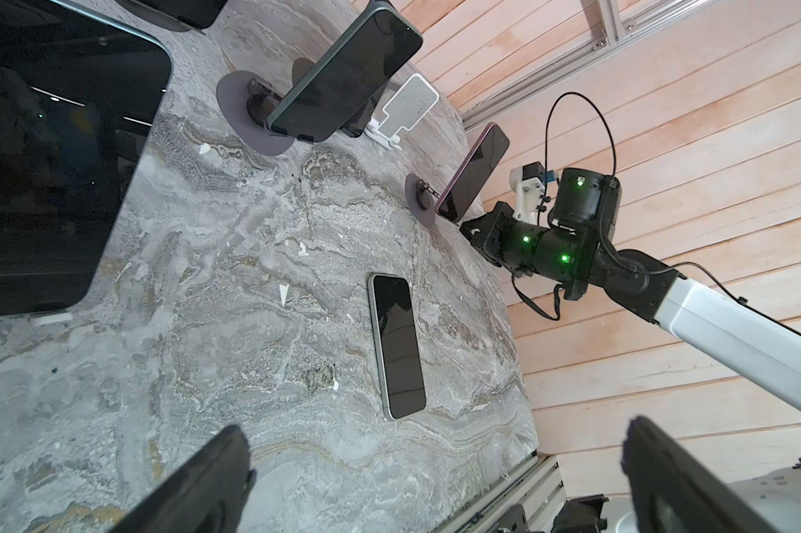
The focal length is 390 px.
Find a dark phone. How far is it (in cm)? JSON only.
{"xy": [379, 43], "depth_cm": 32.0}
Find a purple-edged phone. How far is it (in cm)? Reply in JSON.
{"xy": [490, 146], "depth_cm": 59.1}
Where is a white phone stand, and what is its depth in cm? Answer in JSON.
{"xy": [413, 101], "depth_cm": 55.3}
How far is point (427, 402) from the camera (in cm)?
47.1
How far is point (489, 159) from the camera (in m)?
0.595
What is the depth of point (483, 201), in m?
0.964
